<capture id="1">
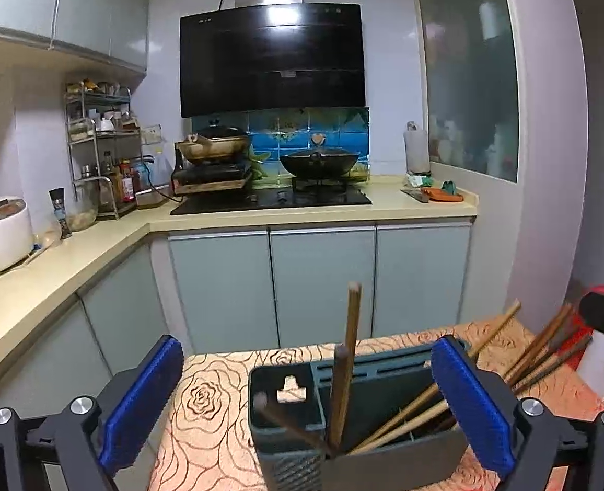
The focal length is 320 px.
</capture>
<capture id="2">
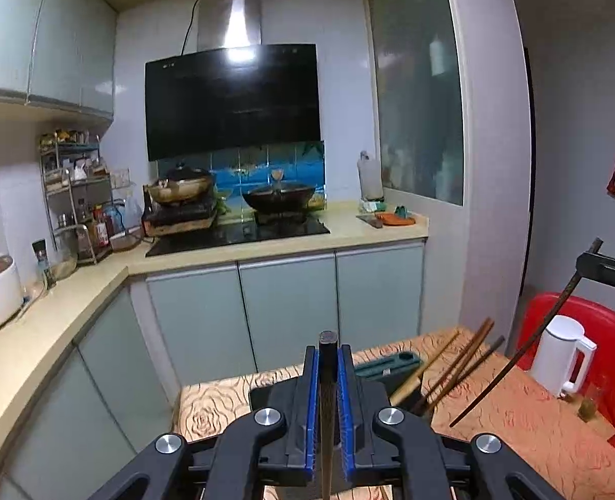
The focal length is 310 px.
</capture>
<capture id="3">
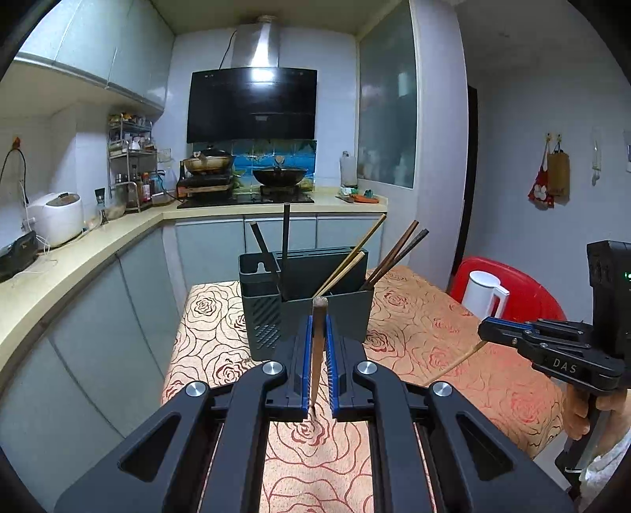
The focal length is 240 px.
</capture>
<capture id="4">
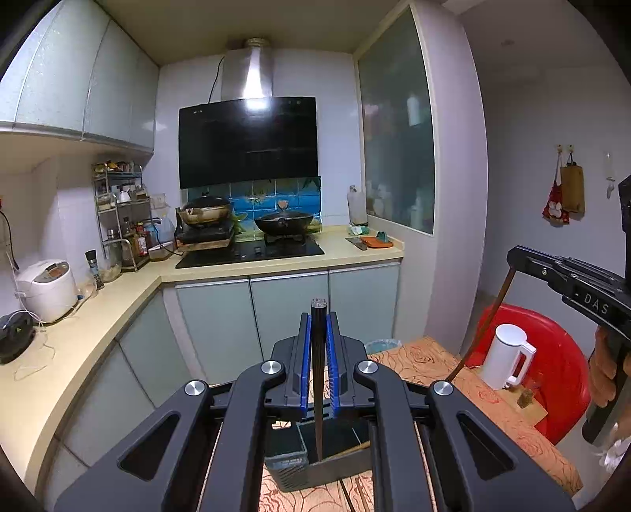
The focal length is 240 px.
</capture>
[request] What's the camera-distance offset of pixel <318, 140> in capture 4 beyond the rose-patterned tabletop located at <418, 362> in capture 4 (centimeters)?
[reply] Approx. 88.9 cm
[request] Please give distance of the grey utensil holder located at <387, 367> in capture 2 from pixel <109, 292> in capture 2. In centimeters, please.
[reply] Approx. 89.9 cm
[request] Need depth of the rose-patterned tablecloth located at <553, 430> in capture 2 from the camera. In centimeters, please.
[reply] Approx. 33.2 cm
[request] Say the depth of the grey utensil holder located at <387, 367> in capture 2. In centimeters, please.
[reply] Approx. 34.6 cm
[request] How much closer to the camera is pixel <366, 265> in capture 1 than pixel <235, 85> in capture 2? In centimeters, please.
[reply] 20.3 cm
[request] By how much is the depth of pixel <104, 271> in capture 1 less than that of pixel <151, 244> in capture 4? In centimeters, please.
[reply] 42.6 cm
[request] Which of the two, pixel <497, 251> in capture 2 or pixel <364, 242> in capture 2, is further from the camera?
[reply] Pixel <364, 242> in capture 2
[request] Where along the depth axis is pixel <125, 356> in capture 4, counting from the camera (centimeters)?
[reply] Approx. 58.6 cm
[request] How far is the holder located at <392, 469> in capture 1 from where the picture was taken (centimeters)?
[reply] Approx. 23.9 cm
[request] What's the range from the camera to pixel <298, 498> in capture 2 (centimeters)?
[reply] Approx. 30.6 cm
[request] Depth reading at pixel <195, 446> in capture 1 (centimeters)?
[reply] Approx. 34.3 cm
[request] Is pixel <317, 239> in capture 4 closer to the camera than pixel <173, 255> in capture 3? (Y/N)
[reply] N
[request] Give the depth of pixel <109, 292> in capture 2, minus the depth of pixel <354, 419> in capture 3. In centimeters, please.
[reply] 79.8 cm
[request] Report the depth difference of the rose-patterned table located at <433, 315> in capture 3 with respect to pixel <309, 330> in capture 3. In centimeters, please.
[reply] Approx. 39.6 cm
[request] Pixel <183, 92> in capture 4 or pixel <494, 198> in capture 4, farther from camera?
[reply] Pixel <494, 198> in capture 4
